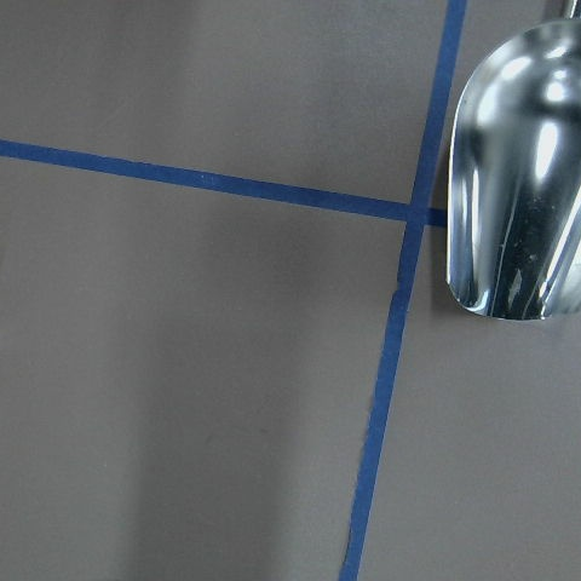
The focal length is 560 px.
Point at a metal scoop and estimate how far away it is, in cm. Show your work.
Pixel: (539, 162)
Opposite edges: (536, 319), (541, 25)
Size in pixels = sqrt((541 - 536)^2 + (319 - 25)^2) = 294 px
Real size: about 14.5 cm
Distance = focal length * real size / size in pixels = 560 * 14.5 / 294 = 27.6 cm
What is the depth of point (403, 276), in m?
0.319
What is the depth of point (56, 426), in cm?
34.4
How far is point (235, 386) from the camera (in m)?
0.330
